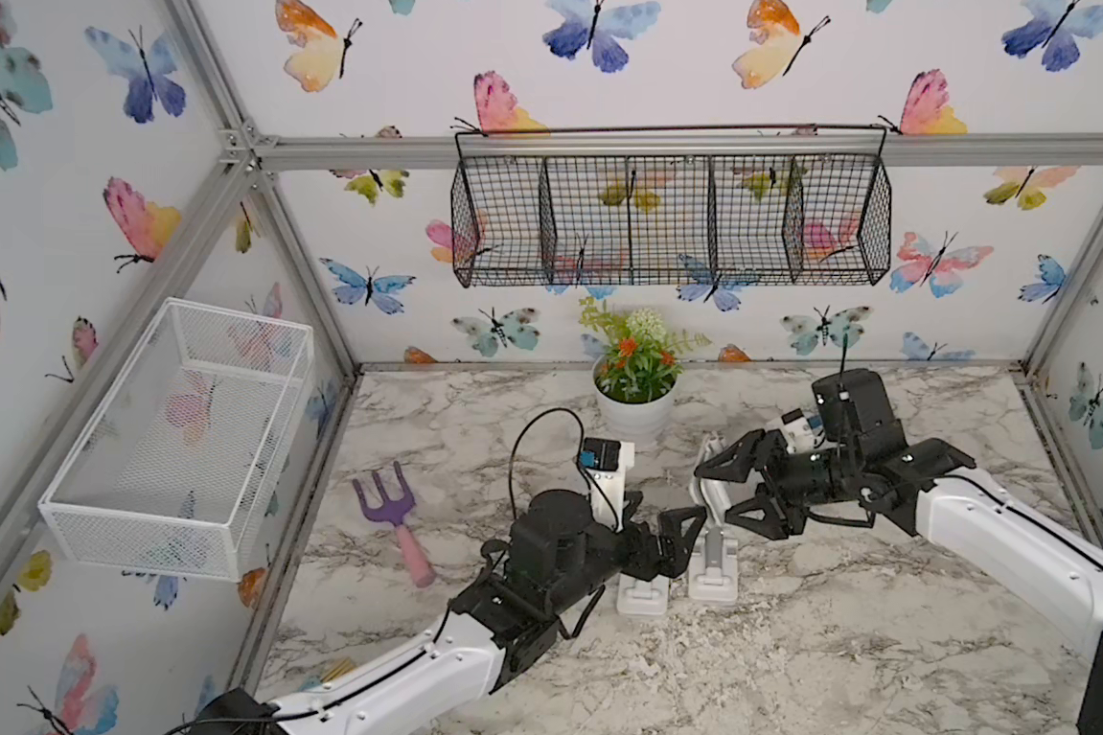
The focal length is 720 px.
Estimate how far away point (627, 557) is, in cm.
72.7
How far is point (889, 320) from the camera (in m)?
1.19
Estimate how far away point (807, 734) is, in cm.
85.6
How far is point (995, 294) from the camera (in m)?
1.17
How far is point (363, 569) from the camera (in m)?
0.99
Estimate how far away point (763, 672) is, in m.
0.90
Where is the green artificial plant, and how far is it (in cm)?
(643, 365), 98.3 cm
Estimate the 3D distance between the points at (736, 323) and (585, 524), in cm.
66.2
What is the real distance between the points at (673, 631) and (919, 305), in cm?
66.0
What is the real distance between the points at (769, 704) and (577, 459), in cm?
41.6
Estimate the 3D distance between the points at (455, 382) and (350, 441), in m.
0.19
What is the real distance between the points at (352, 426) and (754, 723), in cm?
76.3
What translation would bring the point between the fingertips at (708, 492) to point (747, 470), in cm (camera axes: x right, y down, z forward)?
3.6, -2.7, -7.0
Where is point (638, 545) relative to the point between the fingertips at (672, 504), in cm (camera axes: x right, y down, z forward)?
-3.5, 3.1, -9.8
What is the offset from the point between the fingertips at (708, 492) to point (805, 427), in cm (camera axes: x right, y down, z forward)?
10.8, -7.3, -0.7
